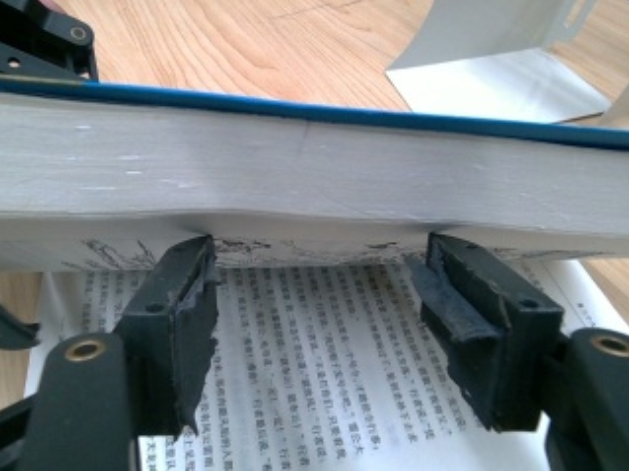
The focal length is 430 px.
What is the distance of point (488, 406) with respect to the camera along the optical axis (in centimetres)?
7.7

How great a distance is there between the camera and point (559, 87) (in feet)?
1.05

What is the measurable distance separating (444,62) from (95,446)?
0.35m

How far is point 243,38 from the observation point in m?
0.34

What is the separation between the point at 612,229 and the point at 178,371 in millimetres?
109

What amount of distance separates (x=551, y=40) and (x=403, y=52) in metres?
0.12

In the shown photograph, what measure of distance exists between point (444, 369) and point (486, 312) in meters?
0.12

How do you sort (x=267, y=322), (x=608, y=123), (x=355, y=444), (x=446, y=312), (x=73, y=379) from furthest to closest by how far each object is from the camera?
(x=608, y=123) → (x=267, y=322) → (x=355, y=444) → (x=446, y=312) → (x=73, y=379)

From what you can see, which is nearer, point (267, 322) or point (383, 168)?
point (383, 168)

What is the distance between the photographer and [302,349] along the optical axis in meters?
0.19

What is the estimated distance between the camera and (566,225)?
10.9cm

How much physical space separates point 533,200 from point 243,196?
70 mm

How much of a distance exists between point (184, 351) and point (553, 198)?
93mm

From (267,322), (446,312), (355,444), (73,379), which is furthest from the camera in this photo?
(267,322)

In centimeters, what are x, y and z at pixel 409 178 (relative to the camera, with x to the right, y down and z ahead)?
(2.1, -1.3, 9.9)

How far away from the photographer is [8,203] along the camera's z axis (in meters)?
0.08

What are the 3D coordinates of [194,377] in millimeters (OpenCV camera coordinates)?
(-22, 26, 77)

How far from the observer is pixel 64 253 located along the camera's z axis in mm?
127

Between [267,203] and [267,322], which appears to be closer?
[267,203]

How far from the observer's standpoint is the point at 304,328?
196 millimetres

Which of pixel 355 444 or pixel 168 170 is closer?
pixel 168 170

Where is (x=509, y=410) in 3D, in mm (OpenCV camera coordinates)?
(33, 30, 76)

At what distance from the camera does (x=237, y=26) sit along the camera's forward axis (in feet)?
1.16
